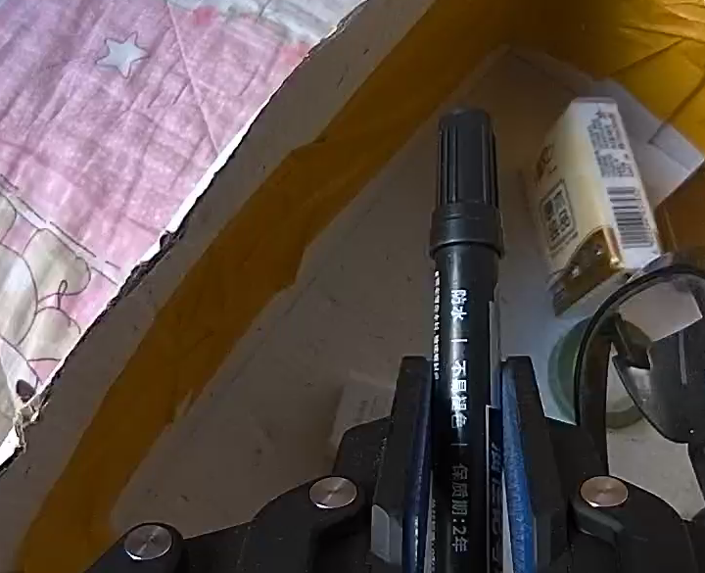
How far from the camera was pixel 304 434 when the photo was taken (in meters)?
0.21

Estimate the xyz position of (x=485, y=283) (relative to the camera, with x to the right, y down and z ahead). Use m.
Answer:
(0.026, 0.000, 0.118)

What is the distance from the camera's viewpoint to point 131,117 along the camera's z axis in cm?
25.5

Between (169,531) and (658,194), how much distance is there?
0.27 m

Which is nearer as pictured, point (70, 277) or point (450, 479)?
point (450, 479)

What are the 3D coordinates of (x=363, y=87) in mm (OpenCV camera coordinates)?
(2, -57, 167)

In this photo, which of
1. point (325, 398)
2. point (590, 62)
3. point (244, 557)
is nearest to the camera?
point (244, 557)

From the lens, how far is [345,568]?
0.247ft

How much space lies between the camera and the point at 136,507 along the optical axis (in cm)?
19.4

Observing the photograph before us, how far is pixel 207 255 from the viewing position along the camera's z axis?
0.477 ft

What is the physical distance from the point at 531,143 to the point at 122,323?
0.21 metres

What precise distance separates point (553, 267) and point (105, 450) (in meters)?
0.18

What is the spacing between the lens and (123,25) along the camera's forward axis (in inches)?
10.75

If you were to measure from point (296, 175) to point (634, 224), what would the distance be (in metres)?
0.12

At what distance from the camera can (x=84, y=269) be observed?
228 millimetres

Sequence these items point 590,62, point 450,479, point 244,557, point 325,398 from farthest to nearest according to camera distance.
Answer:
point 590,62
point 325,398
point 450,479
point 244,557

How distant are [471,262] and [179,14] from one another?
237mm

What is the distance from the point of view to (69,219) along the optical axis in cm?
23.4

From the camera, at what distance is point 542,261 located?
24.6cm

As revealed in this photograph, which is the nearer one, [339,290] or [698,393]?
[698,393]

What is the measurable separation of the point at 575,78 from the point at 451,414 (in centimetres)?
22.6

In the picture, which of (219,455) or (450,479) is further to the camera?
(219,455)

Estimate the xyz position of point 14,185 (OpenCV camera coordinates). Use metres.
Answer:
(-0.153, -0.039, 0.237)
